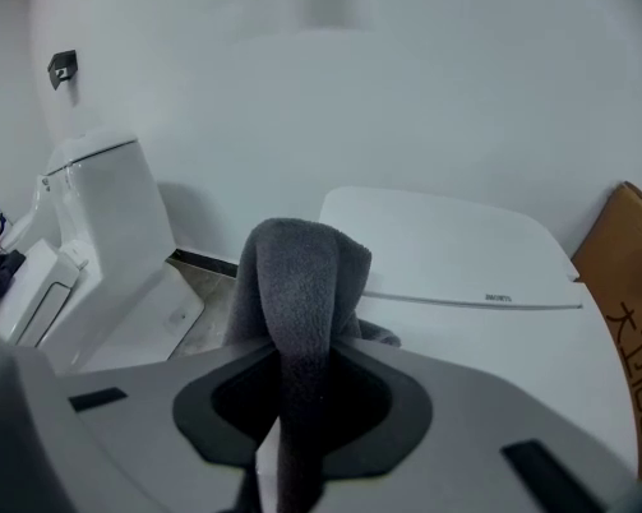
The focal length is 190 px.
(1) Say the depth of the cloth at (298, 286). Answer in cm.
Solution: approx. 9.5 centimeters
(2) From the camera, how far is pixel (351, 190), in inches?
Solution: approx. 10.5 inches
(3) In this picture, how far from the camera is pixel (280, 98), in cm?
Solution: approx. 31.3 centimeters
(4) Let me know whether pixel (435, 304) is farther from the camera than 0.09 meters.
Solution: yes
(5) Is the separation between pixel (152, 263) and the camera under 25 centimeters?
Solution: no
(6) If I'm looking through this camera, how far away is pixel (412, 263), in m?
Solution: approx. 0.175 meters
